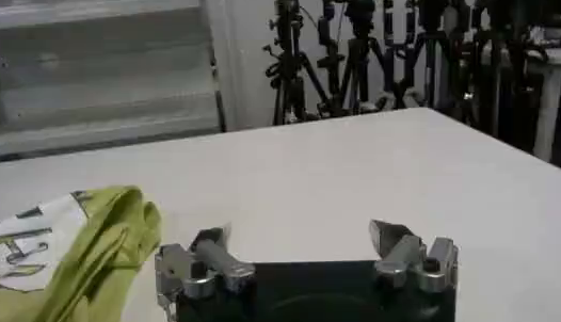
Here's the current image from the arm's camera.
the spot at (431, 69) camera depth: 49.7 inches
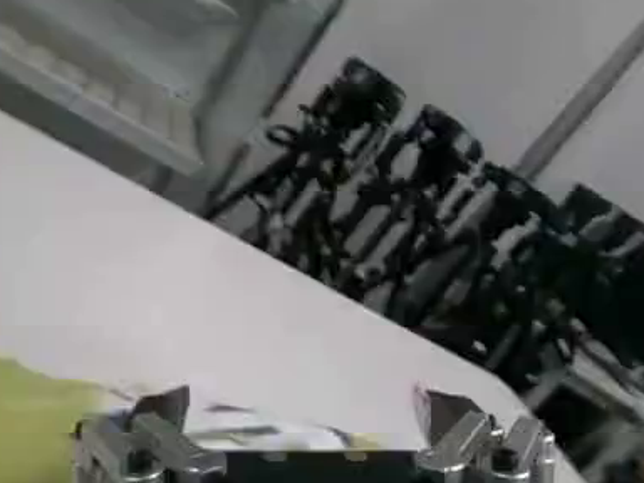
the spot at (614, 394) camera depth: 65.9 inches
